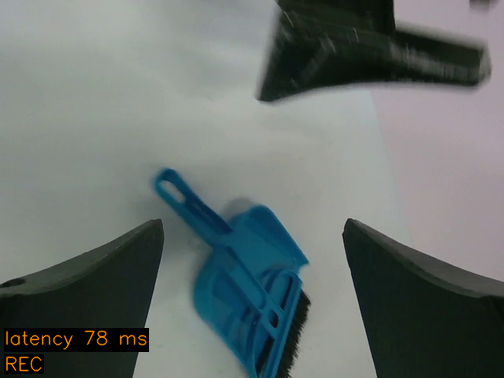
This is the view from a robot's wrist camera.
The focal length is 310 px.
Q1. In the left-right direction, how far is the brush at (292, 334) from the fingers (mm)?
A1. Right 39 mm

